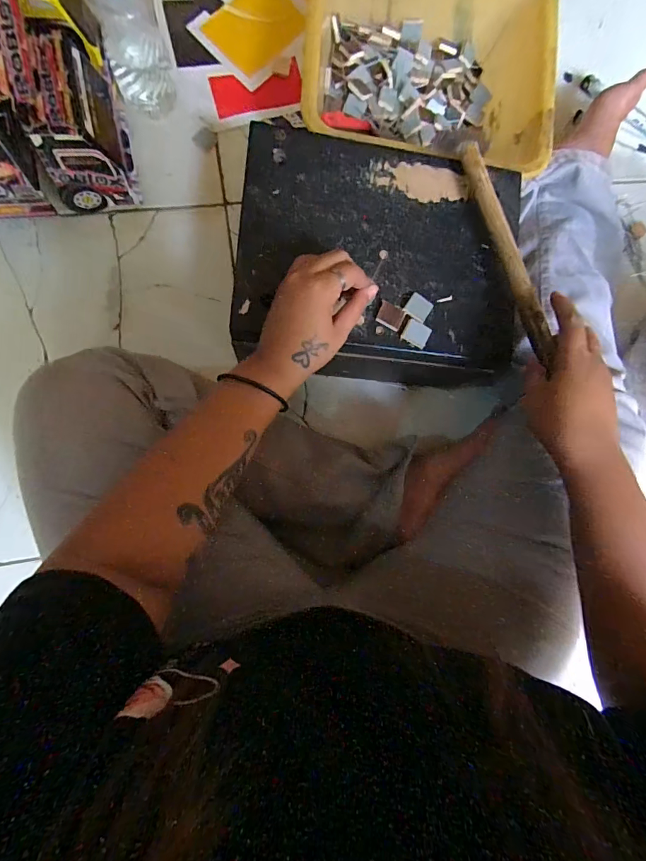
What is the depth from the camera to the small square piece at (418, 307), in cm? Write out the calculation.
Opposite edges: (407, 301), (428, 315)
Actual span across the line of sight ≈ 2.5 cm
Span in the image = √((428 - 407)² + (315 - 301)²) = 25 px
Focal length ≈ 390 px
Distance = focal length × actual span / span in the image = 390 × 2.5 / 25 = 39.0 cm
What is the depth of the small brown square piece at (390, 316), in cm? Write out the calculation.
Opposite edges: (377, 311), (403, 322)
Actual span across the line of sight ≈ 2.7 cm
Span in the image = √((403 - 377)² + (322 - 311)²) = 28 px
Distance = focal length × actual span / span in the image = 390 × 2.7 / 28 = 37.6 cm
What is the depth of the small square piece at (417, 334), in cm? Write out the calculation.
Opposite edges: (403, 328), (428, 340)
Actual span across the line of sight ≈ 2.6 cm
Span in the image = √((428 - 403)² + (340 - 328)²) = 28 px
Distance = focal length × actual span / span in the image = 390 × 2.6 / 28 = 36.2 cm
